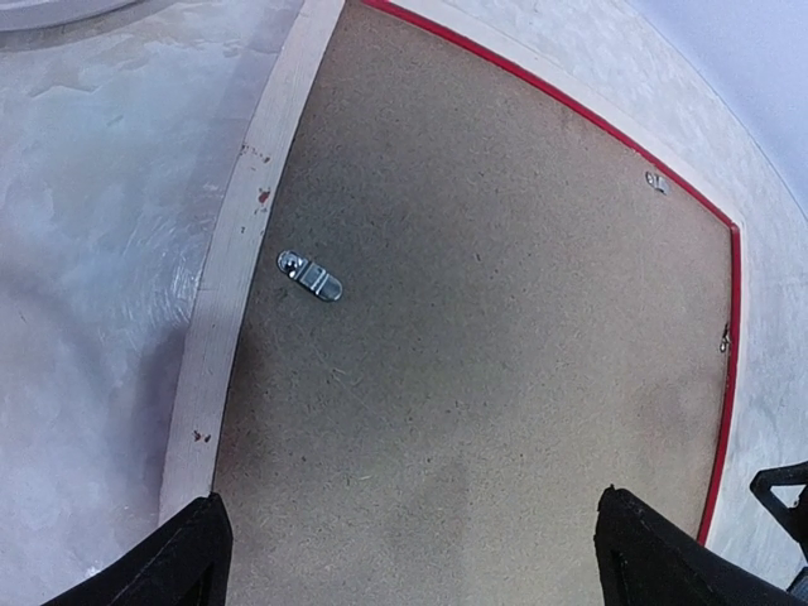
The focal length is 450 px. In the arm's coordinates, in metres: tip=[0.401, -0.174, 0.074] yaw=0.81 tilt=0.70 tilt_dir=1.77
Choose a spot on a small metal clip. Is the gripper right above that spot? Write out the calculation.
Small metal clip: at (298, 268)
Going straight down, the gripper lands at: (341, 469)
Error right in the picture ≈ -0.014 m
Error up in the picture ≈ 0.068 m
Picture right, in the arm's axes = (cos(yaw), sin(yaw)) = (cos(0.81), sin(0.81)) = (0.689, 0.724)
Picture up, in the arm's axes = (-sin(yaw), cos(yaw)) = (-0.724, 0.689)
Move = error right × picture right + error up × picture up = -0.014 × (0.689, 0.724) + 0.068 × (-0.724, 0.689) = (-0.059, 0.037) m
Goal = tip + move = (0.401, -0.174) + (-0.059, 0.037) = (0.342, -0.137) m
Distance to move = √((-0.059)² + 0.037²) = 0.070 m
Lined up (within 0.02 m)? 0.070 ≥ 0.02, so no
